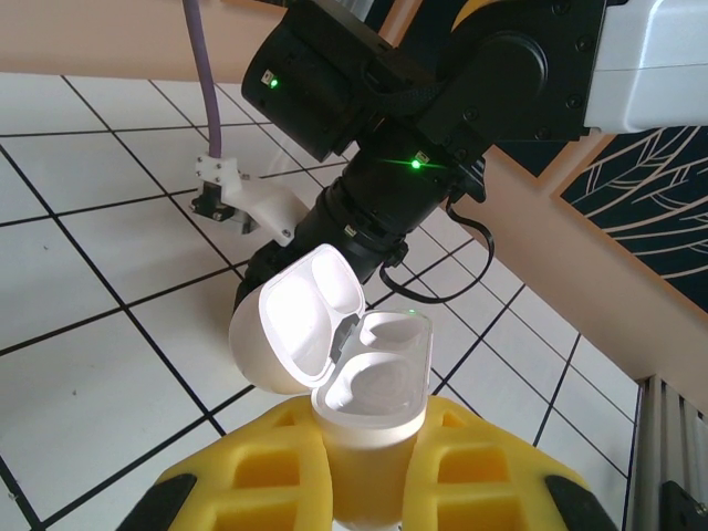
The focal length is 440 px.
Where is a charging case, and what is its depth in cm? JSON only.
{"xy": [303, 336], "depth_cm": 8.8}
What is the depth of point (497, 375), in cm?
45.8
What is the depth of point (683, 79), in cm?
17.8
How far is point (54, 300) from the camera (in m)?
0.290
